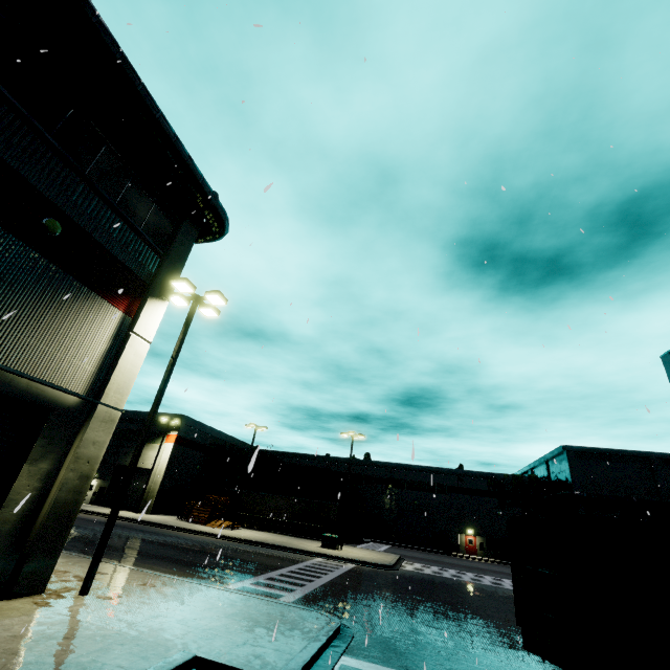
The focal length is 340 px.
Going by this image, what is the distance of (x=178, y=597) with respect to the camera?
33.4 feet

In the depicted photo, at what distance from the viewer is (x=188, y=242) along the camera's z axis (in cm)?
1420

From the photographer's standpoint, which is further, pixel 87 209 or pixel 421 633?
pixel 421 633

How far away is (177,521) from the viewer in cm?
3275

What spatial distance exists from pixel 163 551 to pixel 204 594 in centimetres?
1001

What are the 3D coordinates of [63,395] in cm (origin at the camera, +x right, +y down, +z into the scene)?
(-772, 171, 952)

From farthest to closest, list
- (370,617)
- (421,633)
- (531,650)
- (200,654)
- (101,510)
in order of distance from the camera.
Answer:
(101,510)
(370,617)
(421,633)
(200,654)
(531,650)

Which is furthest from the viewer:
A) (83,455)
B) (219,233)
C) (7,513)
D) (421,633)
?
(219,233)

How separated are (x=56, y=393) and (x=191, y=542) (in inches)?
736

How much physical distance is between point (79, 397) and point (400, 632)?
12419 mm

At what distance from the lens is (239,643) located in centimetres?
760

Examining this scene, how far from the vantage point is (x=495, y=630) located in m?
12.6

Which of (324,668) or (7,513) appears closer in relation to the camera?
(324,668)

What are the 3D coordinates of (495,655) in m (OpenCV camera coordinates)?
(4.81, 9.60, 10.02)

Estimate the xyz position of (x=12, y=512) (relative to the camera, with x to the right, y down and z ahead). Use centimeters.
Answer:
(-805, 442, 835)

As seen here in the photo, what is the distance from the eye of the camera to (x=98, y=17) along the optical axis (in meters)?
9.13

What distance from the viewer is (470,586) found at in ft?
71.6

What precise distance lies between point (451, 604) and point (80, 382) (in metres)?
18.4

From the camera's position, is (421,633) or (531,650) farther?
(421,633)

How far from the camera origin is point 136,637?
7.16 metres

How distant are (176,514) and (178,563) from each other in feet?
94.3

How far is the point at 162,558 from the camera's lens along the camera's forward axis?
16.7m

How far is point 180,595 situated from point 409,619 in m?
8.27
